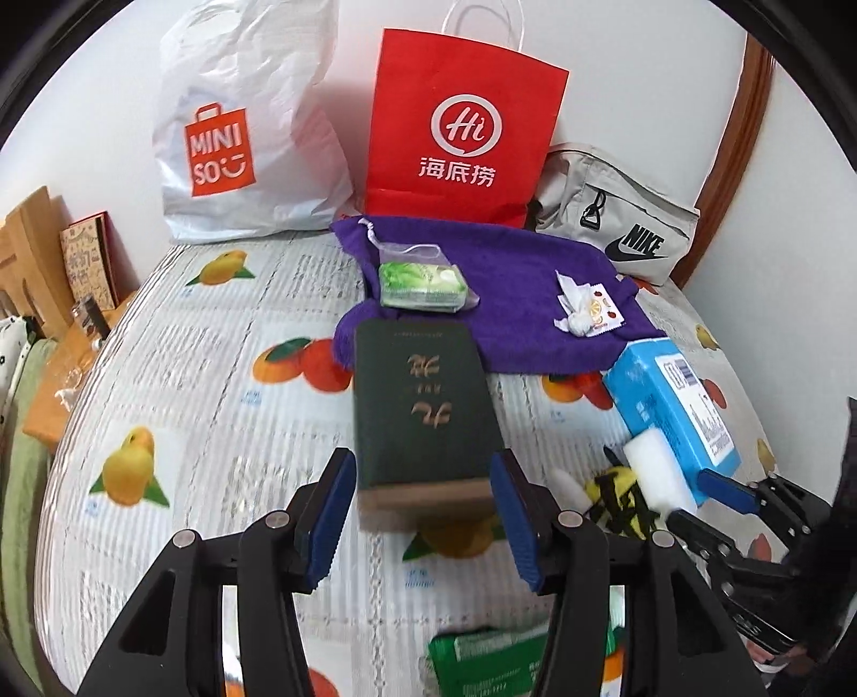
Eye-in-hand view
Q: Which arrow key, right or left, moves a cursor on this image from the grey pouch toward the dark green book? Return JSON.
A: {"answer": "left"}
Q: Suppose the green tissue pack stays put and the grey pouch gets nudged toward it. Seen from the camera, does the grey pouch slide left or right? Return JSON.
A: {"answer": "left"}
Q: If the green tissue pack and the dark green book were lined up directly in front of the lens without changing how far each is from it, which would be at least partly hidden, the green tissue pack or the dark green book? Return JSON.
A: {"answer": "the green tissue pack"}
Q: Pushing a blind up over this picture from the bottom, which disappears first: the grey pouch or the dark green book? Return JSON.
A: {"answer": "the dark green book"}
